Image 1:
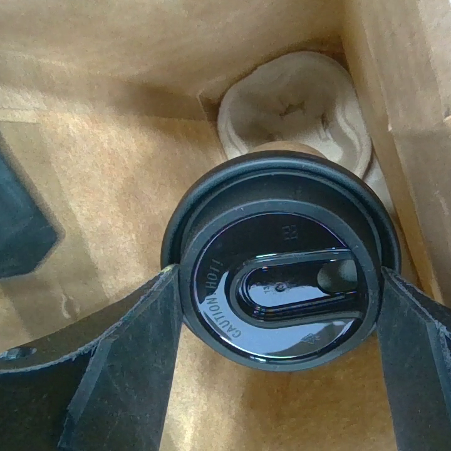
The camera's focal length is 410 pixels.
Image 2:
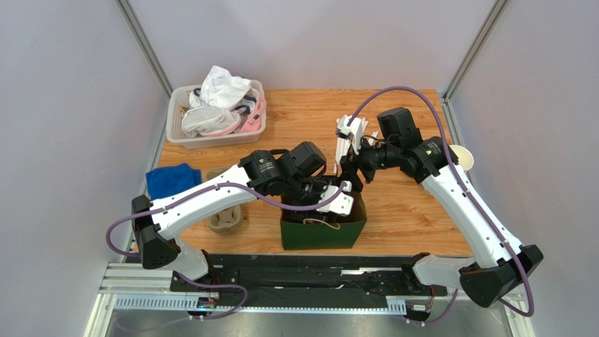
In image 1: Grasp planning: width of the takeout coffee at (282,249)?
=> Around 0.076 meters across.
